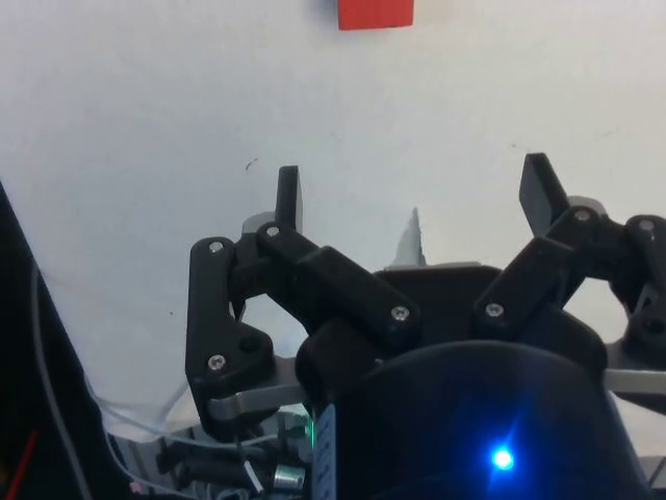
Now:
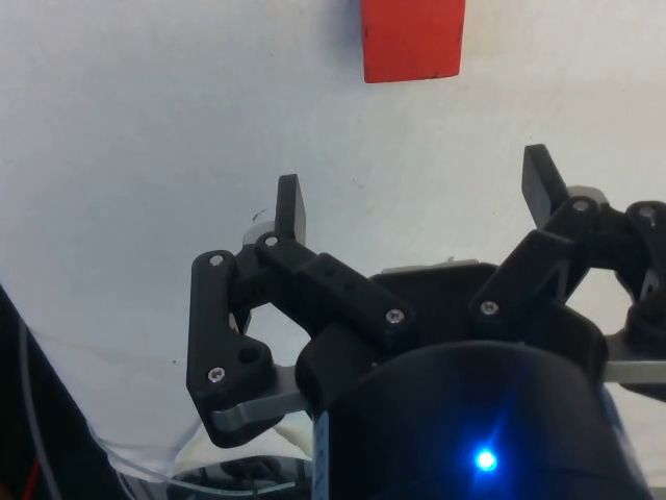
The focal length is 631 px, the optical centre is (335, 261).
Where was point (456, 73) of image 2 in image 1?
[410, 22]
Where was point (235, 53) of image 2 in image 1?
[235, 12]
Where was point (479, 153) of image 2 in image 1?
[436, 108]
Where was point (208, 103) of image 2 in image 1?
[211, 56]
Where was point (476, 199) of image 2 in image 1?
[435, 152]
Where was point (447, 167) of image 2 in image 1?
[411, 120]
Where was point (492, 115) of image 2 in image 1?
[446, 73]
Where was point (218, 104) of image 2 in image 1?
[218, 58]
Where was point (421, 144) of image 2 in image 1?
[388, 98]
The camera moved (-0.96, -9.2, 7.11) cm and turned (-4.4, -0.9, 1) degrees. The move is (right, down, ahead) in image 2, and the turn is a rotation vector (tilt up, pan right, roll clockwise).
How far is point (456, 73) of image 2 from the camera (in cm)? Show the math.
In image 1: (410, 22)
Lens distortion: small
Corrected for the turn = (410, 22) rotated by (4.4, 0.9, -1) degrees = (418, -37)
Parallax in y = -37 - 73 = -110 px
Pixels from centre = -37 - 261 = -298 px
Depth = (focal length * move down - pixels from centre * move ahead) / parallax = (631 * (-9.2) - (-298) * 7.11) / (-110) = (-5805.2 - (-2118.78)) / (-110) = -3686.42 / (-110) = 33.5 cm
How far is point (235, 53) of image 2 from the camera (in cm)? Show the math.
In image 1: (235, 12)
Lens distortion: small
Corrected for the turn = (235, 12) rotated by (4.4, 0.9, -1) degrees = (237, -43)
Parallax in y = -43 - 53 = -96 px
Pixels from centre = -43 - 261 = -304 px
Depth = (focal length * move down - pixels from centre * move ahead) / parallax = (631 * (-9.2) - (-304) * 7.11) / (-96) = (-5805.2 - (-2161.44)) / (-96) = -3643.76 / (-96) = 38.0 cm
